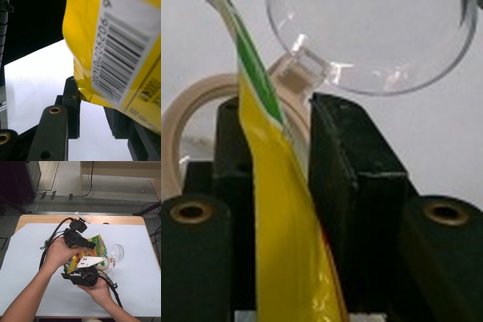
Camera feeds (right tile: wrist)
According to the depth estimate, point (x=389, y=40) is 21.0 cm from the camera.
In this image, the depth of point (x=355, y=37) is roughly 21.5 cm.
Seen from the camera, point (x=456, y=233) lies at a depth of 7.5 cm.
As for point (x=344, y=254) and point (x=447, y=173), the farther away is point (x=447, y=173).
